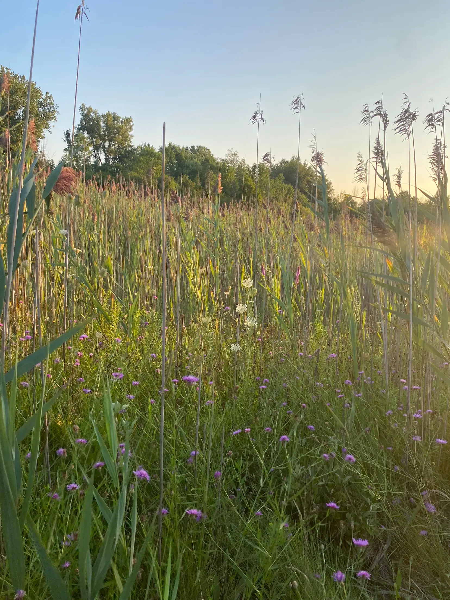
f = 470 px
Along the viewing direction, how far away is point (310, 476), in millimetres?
2032 millimetres.

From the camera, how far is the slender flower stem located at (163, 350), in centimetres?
164.9 centimetres.

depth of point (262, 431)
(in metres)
2.348 metres.

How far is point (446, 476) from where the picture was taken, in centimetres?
220.1 centimetres.

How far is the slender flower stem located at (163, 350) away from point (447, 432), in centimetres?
162.2 centimetres.

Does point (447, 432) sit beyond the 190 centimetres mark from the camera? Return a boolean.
True

